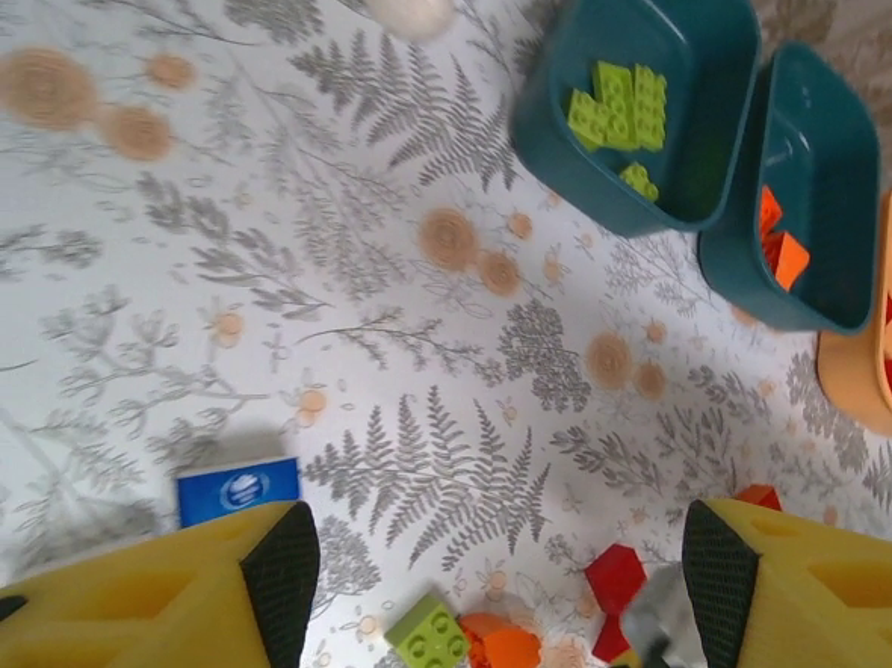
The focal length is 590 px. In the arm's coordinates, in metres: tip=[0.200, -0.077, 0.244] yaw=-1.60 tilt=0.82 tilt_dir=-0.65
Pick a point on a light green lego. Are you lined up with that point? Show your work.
Light green lego: pixel (428, 640)
Where the gripper would land, going straight down: (256, 460)
Gap right in the picture ≈ 0.092 m
Gap up in the picture ≈ -0.095 m
Picture right, in the arm's axes = (cos(yaw), sin(yaw)) = (cos(-1.60), sin(-1.60)) = (-0.029, -1.000)
Picture up, in the arm's axes = (-sin(yaw), cos(yaw)) = (1.000, -0.029)
Move = gap right × picture right + gap up × picture up = 0.092 × (-0.029, -1.000) + (-0.095) × (1.000, -0.029) = (-0.098, -0.089) m
Target = tip + move = (0.200, -0.077) + (-0.098, -0.089) = (0.102, -0.166) m
Distance to move = √((-0.098)² + (-0.089)²) = 0.132 m
Lined up (within 0.02 m)? 0.132 ≥ 0.02, so no
